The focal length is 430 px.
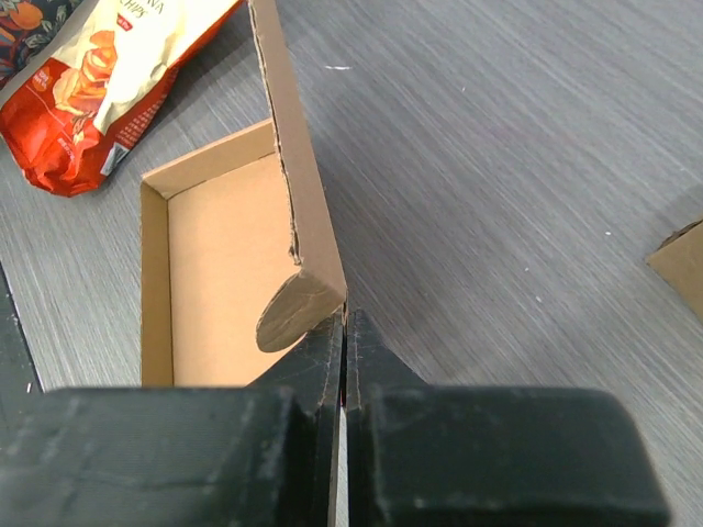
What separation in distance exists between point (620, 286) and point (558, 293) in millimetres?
37

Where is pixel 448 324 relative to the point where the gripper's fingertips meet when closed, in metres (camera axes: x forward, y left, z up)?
(0.146, -0.068, -0.024)

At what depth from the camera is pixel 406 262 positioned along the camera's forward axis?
314 mm

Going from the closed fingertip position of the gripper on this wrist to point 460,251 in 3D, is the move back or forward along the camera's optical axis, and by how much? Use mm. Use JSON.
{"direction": "forward", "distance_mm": 157}

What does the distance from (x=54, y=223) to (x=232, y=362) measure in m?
0.260

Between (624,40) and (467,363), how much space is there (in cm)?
26.5

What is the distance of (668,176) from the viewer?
28.3cm

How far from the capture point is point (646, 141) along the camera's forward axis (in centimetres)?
29.2

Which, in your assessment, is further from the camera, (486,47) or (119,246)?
(119,246)

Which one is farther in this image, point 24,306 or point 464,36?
point 24,306

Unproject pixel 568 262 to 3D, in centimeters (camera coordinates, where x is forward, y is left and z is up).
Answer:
(28.6, -14.4, 0.0)

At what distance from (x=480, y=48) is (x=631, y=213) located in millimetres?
173

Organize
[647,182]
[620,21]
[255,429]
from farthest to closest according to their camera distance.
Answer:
[620,21] > [647,182] > [255,429]

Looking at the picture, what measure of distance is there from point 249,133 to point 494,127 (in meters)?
0.184

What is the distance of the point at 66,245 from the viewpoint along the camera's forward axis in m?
0.403

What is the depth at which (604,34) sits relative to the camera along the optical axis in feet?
1.048

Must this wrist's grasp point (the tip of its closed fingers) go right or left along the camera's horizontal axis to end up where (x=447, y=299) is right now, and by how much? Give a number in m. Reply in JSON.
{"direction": "right", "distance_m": 0.069}

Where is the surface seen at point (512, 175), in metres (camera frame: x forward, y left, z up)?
(0.311, -0.115, 0.064)

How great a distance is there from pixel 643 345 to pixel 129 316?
1.259ft

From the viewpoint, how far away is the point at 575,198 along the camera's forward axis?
0.295 meters

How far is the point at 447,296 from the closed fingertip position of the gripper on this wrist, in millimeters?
166

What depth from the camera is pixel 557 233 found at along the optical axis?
0.958 ft

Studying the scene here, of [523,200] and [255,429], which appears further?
[523,200]

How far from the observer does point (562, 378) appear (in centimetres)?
26.9

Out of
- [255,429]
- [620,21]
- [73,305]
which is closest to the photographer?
[255,429]

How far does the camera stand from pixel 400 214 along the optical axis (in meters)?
0.325

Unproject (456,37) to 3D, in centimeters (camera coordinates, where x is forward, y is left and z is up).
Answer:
(35.2, -8.5, 18.6)
